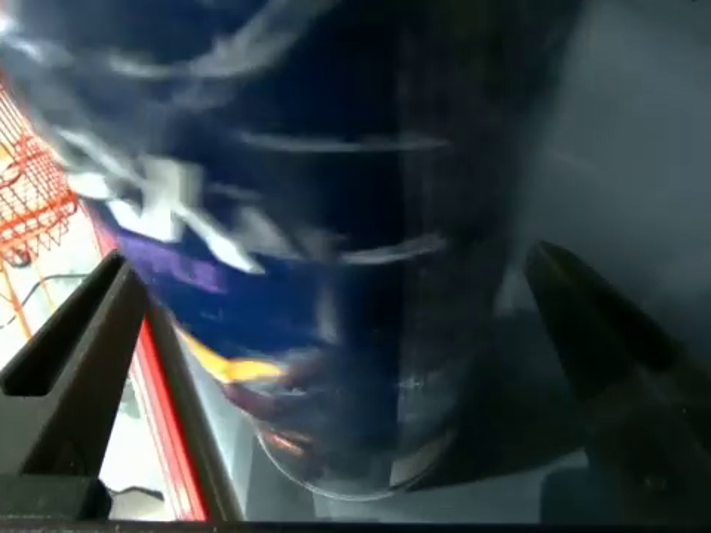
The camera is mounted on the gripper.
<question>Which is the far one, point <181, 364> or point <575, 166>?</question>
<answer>point <575, 166></answer>
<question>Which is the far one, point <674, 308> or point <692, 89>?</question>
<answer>point <692, 89></answer>
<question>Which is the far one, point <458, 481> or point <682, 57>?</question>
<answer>point <682, 57></answer>
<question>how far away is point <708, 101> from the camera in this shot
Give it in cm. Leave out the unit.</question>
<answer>25.6</answer>
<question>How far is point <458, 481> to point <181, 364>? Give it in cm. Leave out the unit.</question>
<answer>10.5</answer>
